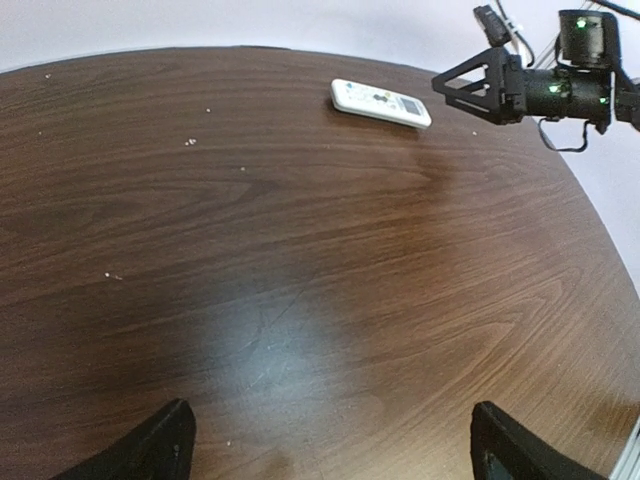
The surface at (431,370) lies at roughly 25.4 centimeters from the camera.
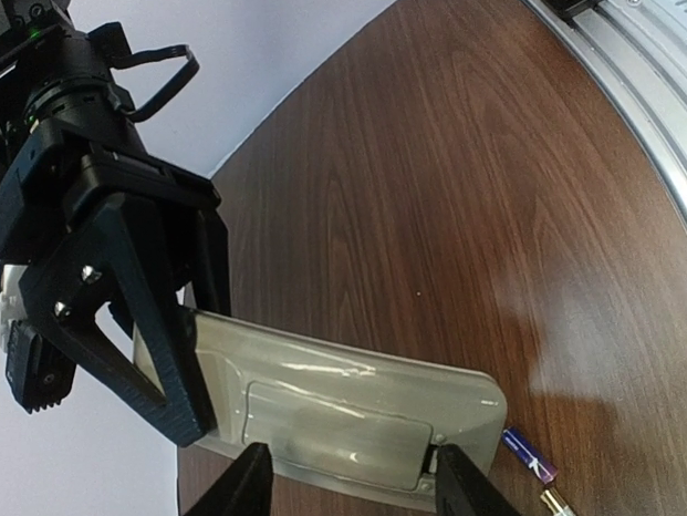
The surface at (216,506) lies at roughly 6.0 centimeters from the camera.
